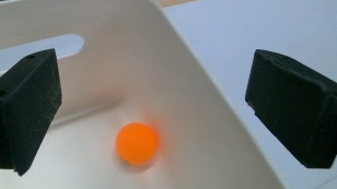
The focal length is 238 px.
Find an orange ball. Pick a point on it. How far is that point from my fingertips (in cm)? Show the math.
Where the fingertips would meet: pixel (149, 72), depth ≈ 10.8 cm
Orange ball: pixel (137, 143), depth ≈ 23.4 cm
Forward = object depth − fingertip depth = 23.4 − 10.8 = 12.6 cm
Right of the fingertips ≈ -0.6 cm
Down from the fingertips ≈ 6.4 cm
Straight-line distance = √(forward² + right² + down²) = √(12.6² + (-0.6)² + 6.4²) = 14.1 cm
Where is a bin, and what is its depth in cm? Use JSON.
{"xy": [212, 116], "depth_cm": 13.9}
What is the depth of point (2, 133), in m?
0.068
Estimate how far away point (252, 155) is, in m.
0.118
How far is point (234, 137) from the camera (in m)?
0.126
